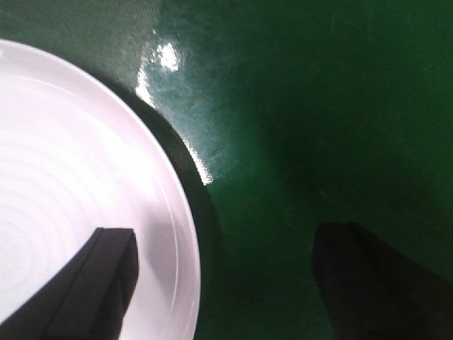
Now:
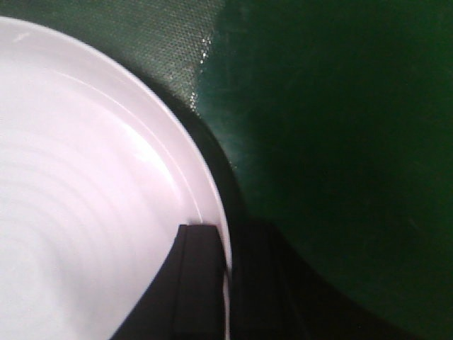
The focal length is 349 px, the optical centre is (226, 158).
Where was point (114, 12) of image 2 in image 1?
[62, 36]
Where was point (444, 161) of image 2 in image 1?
[339, 142]
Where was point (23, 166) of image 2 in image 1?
out of view
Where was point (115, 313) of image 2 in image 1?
hidden
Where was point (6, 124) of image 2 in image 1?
out of view
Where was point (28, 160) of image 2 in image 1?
out of view
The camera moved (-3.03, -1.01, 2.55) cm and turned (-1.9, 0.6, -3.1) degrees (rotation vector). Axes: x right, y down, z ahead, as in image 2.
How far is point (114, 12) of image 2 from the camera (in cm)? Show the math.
In image 1: (62, 36)
Lens distortion: small
Corrected for the turn = (62, 36) rotated by (1.9, -0.6, 3.1) degrees = (63, 13)
Shift in x = 63 - 114 = -51 px
Pixels from centre = 63 - 226 = -163 px
Depth = (focal length × move right - pixels from centre × move ahead) / shift = (349 × (-3.03) - (-163) × 2.55) / (-51) = (-1057.47 - (-415.65)) / (-51) = -641.82 / (-51) = 12.6 cm
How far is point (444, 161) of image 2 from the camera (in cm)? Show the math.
In image 1: (339, 142)
Lens distortion: small
Corrected for the turn = (339, 142) rotated by (1.9, -0.6, 3.1) degrees = (336, 136)
Shift in x = 336 - 444 = -108 px
Pixels from centre = 336 - 226 = 110 px
Depth = (focal length × move right - pixels from centre × move ahead) / shift = (349 × (-3.03) - 110 × 2.55) / (-108) = (-1057.47 - 280.5) / (-108) = -1337.97 / (-108) = 12.4 cm
